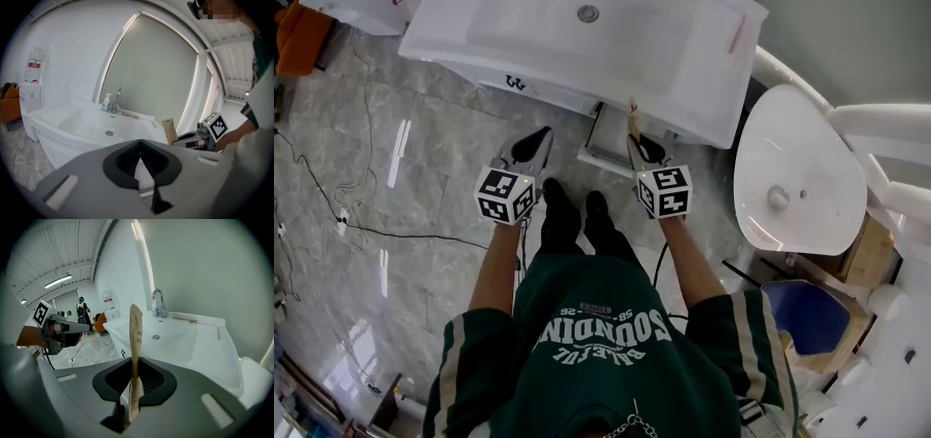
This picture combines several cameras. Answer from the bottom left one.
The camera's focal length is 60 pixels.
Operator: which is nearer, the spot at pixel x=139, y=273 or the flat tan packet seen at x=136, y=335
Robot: the flat tan packet seen at x=136, y=335
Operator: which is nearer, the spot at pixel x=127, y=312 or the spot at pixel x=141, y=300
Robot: the spot at pixel x=141, y=300
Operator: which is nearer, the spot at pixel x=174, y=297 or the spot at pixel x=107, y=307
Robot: the spot at pixel x=174, y=297
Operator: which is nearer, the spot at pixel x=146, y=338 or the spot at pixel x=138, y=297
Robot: the spot at pixel x=146, y=338
